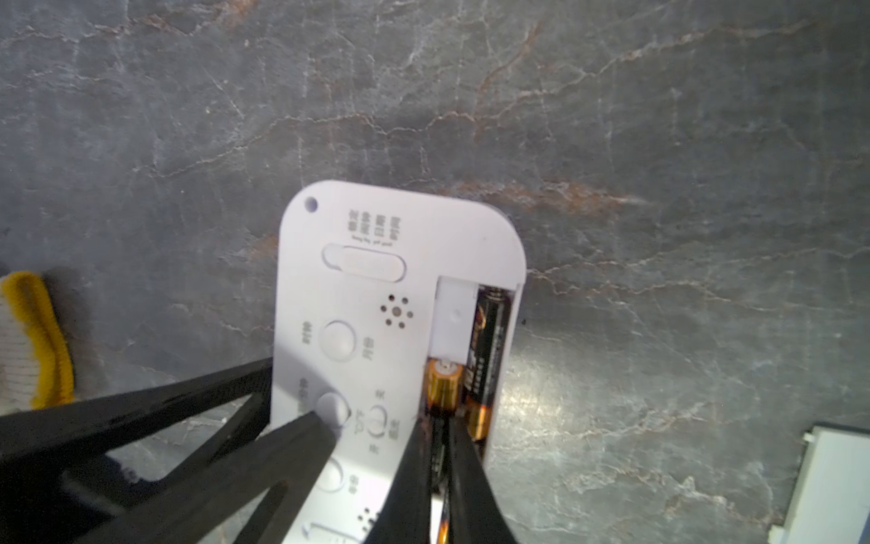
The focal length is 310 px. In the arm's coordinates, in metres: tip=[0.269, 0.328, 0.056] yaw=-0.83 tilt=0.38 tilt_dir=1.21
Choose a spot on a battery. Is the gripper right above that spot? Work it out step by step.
Battery: at (442, 372)
Where the gripper would land: (456, 369)
Gap right in the image ≈ 0.000 m
Gap up in the image ≈ 0.021 m
Image right, in the arm's axes = (cos(yaw), sin(yaw)) = (cos(-0.83), sin(-0.83)) = (0.675, -0.738)
Image up, in the arm's axes = (-sin(yaw), cos(yaw)) = (0.738, 0.675)
Move = gap right · image right + gap up · image up = 0.000 · (0.675, -0.738) + 0.021 · (0.738, 0.675) = (0.015, 0.014) m
Target = tip + move = (0.269, 0.328) + (0.015, 0.014) = (0.284, 0.342) m
Distance to move = √(0.015² + 0.014²) = 0.021 m
Lined up (within 0.02 m)? 0.021 ≥ 0.02, so no
